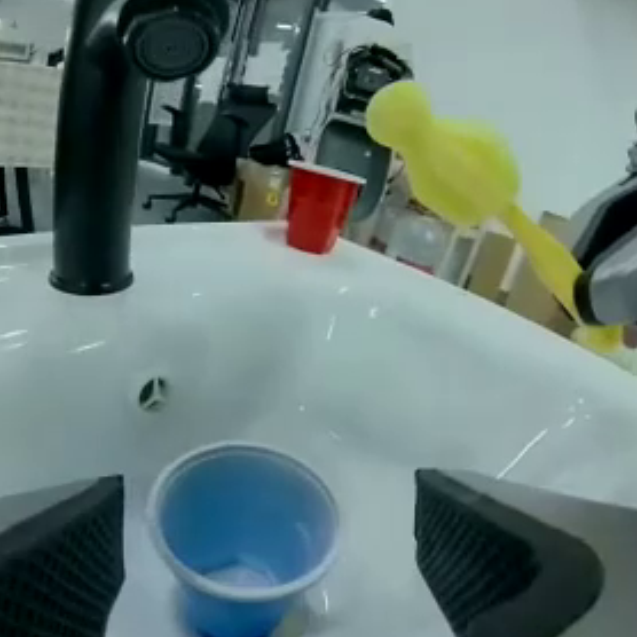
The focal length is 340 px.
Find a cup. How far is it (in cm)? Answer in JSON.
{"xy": [321, 195], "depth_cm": 29.9}
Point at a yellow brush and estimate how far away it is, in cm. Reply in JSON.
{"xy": [459, 163], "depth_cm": 9.6}
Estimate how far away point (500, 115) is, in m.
1.78
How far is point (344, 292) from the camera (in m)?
0.27
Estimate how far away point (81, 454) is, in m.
0.10
